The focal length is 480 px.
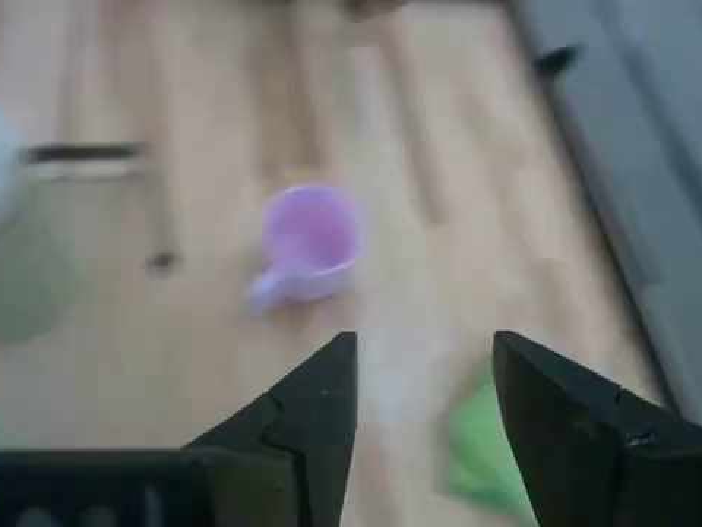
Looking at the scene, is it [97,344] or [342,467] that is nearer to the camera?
[342,467]

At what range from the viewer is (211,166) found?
0.525m

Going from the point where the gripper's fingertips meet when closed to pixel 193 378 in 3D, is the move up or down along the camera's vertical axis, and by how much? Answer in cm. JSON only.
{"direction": "down", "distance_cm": 8.4}

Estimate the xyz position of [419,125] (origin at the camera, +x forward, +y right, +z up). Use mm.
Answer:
(603, 88, 176)

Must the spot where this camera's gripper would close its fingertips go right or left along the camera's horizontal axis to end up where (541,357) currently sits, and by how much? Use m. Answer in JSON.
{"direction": "right", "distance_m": 0.018}

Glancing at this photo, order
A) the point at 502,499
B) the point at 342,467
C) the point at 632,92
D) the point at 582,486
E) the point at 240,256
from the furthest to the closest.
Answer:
the point at 632,92
the point at 240,256
the point at 502,499
the point at 342,467
the point at 582,486

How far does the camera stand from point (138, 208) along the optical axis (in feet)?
1.608

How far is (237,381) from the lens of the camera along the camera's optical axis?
44.0 cm

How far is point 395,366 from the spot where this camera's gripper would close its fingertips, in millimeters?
374

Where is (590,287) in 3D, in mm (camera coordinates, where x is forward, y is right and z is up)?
(552, 288, -29)

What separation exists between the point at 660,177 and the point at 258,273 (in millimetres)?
1958

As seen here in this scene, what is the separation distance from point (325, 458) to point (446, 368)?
42.9cm

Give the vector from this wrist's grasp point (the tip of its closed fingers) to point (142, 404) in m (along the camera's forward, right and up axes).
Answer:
(0.311, -0.197, -0.103)

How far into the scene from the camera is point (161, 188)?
19.83 inches

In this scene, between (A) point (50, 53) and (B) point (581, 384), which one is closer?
(B) point (581, 384)

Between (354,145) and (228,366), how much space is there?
0.293m

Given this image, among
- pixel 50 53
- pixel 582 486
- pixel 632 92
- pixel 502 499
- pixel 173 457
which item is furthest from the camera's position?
pixel 632 92

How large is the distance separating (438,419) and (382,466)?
0.231 feet

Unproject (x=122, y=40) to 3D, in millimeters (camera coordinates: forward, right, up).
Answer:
(568, -267, 261)

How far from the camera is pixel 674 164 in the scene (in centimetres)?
190.0

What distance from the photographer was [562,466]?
2.80 inches

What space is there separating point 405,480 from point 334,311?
0.174 m

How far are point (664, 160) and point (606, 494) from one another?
90.20 inches

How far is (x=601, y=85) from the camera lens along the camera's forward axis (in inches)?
79.11

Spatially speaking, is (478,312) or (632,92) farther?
(632,92)

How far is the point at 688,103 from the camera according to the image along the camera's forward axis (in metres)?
2.079

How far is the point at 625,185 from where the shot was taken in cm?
180.0
